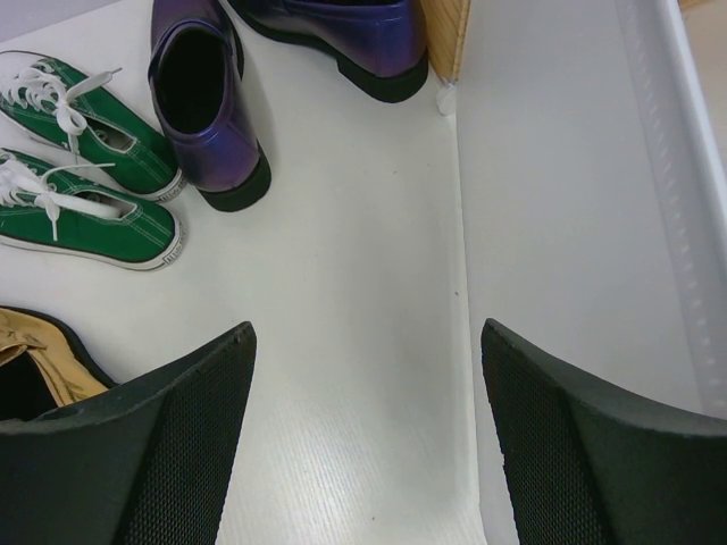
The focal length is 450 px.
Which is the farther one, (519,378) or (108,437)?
(519,378)

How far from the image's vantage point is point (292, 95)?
0.481 metres

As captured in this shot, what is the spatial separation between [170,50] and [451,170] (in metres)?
0.283

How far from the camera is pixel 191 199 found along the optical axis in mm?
452

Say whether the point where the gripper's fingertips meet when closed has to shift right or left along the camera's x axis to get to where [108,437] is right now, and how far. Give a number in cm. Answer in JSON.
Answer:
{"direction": "left", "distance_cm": 3.8}

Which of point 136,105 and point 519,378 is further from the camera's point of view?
point 136,105

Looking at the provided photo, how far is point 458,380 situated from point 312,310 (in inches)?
5.68

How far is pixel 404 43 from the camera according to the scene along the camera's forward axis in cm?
41.1

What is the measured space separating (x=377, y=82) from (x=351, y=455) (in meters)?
0.358

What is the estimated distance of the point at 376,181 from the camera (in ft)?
1.463

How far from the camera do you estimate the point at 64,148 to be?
46.1 centimetres

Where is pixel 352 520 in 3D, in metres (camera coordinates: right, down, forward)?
(-0.014, 0.200, 0.359)

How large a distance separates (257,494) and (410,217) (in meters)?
0.281

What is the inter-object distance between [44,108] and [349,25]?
0.294 m

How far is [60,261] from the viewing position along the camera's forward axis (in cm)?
43.9

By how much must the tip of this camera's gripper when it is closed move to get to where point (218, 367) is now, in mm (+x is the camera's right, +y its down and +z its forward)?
(-37, 5, -36)

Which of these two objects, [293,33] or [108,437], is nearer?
[108,437]

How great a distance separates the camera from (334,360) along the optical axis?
39.7 centimetres

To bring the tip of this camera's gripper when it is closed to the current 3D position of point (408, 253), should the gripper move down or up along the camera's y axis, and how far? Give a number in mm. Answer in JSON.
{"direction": "up", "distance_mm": 38}

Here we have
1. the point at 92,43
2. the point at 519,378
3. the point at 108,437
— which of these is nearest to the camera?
the point at 108,437

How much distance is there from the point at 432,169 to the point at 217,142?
20.5 cm

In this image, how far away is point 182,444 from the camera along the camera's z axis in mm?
92

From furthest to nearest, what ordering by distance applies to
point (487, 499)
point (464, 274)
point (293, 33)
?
point (293, 33), point (464, 274), point (487, 499)

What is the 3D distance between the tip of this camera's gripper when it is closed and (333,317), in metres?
0.262

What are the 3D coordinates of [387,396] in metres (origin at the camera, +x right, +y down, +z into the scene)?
(0.015, 0.106, 0.385)

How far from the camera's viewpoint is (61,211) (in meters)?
0.389

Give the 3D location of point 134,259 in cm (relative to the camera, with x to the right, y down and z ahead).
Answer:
(-21.7, -1.4, 40.8)
